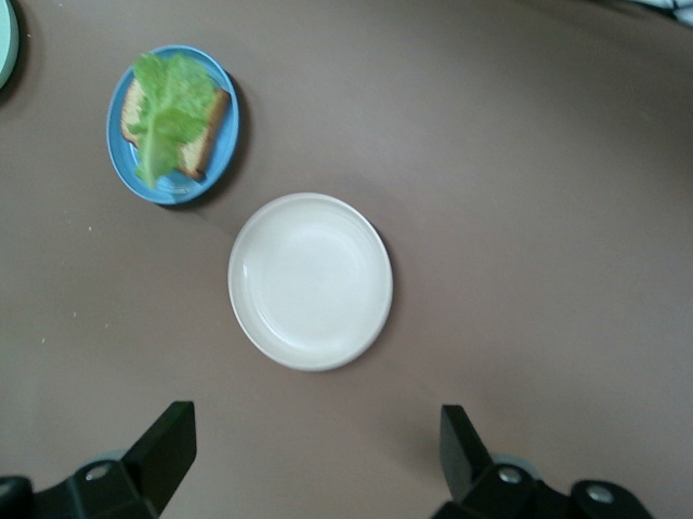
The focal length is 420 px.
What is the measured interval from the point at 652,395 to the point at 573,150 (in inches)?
9.85

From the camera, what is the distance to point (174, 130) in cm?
51.1

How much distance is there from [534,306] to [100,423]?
60.7 centimetres

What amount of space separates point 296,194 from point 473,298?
22.9 cm

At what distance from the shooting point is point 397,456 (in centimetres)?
47.4

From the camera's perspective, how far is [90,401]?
605 mm

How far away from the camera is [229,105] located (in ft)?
1.696

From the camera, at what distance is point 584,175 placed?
41.6 cm

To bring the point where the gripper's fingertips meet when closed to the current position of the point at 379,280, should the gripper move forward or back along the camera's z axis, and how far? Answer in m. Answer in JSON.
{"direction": "forward", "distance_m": 0.298}

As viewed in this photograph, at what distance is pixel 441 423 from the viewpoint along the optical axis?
0.496 ft

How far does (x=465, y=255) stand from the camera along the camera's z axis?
45.0cm

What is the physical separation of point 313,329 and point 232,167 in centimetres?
23.0

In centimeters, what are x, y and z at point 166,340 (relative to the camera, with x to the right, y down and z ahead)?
(-24.8, 10.7, 56.5)

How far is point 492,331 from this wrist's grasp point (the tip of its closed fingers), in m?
0.323

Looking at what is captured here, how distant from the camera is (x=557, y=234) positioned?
1.389 ft

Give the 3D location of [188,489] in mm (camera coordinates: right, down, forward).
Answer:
(-215, 306, 557)

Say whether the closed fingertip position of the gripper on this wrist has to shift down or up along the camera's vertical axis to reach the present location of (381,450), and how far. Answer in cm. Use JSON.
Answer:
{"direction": "down", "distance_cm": 15.8}

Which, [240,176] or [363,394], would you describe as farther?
[240,176]

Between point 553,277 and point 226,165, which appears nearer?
point 553,277

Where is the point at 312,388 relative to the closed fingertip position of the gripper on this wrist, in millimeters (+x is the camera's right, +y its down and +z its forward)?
(-34, 94, 340)

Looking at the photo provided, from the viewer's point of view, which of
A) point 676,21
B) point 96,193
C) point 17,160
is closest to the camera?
point 676,21

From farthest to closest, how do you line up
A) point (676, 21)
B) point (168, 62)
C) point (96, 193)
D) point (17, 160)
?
point (17, 160)
point (96, 193)
point (168, 62)
point (676, 21)

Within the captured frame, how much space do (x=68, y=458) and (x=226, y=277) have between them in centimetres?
38.7

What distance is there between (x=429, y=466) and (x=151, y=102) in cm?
53.9

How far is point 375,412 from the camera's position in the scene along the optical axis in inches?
18.94

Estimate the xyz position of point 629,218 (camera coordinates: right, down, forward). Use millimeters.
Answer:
(273, -42, 404)

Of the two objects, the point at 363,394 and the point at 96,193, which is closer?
the point at 363,394
